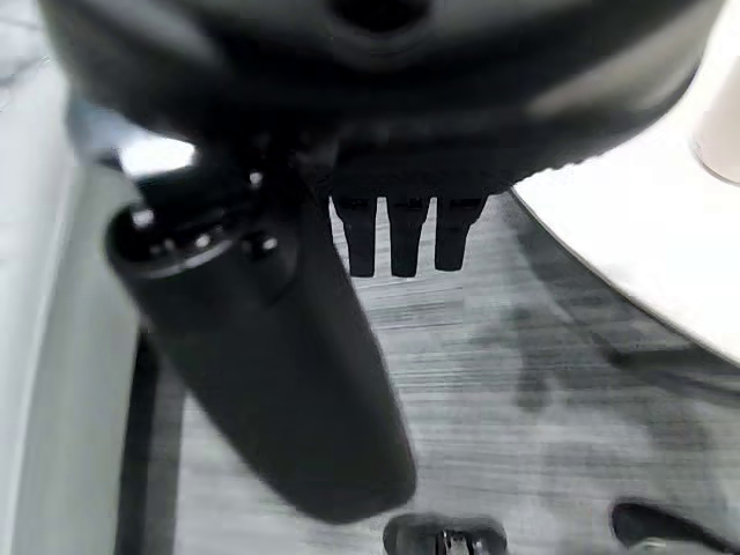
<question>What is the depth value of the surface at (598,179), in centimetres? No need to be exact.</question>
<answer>22 centimetres</answer>
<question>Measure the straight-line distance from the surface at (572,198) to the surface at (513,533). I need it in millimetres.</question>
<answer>565 millimetres</answer>
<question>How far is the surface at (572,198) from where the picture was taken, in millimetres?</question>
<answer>224 millimetres</answer>
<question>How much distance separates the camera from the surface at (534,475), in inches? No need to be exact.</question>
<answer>22 inches</answer>
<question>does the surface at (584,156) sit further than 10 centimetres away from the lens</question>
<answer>No</answer>
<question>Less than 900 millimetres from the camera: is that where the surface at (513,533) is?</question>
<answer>Yes</answer>
